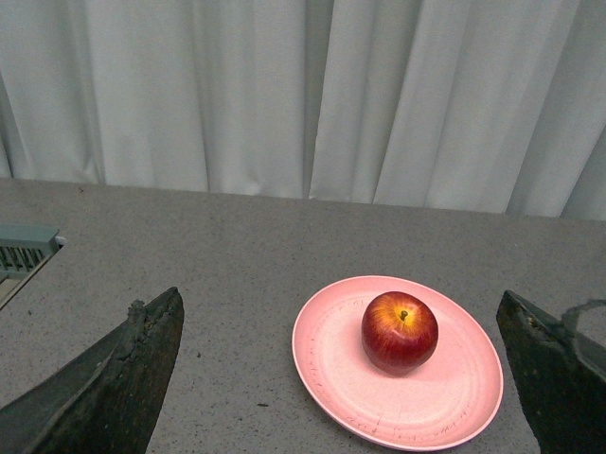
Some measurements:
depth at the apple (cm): 38.2
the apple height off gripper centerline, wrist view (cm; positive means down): 20.3
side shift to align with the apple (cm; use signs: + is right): 8.8
